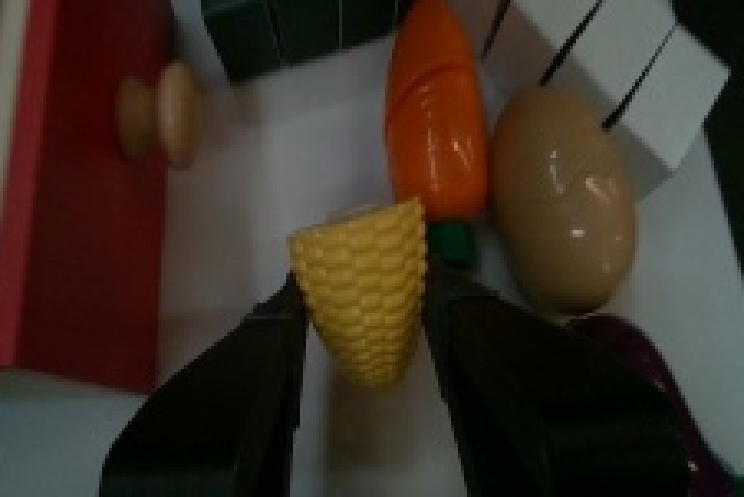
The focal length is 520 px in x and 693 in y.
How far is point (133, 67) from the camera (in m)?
0.151
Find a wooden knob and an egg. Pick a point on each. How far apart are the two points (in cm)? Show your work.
Wooden knob: at (162, 116), depth: about 13.5 cm
Egg: at (561, 195), depth: about 14.8 cm
Offset in the image plane: about 11.1 cm
Depth offset = 14.8 - 13.5 = 1.3 cm
Total distance = sqrt(offset in the image plane^2 + depth offset^2) = sqrt(11.1^2 + 1.3^2) = 11.2 cm
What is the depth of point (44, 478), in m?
0.167
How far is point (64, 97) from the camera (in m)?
0.109
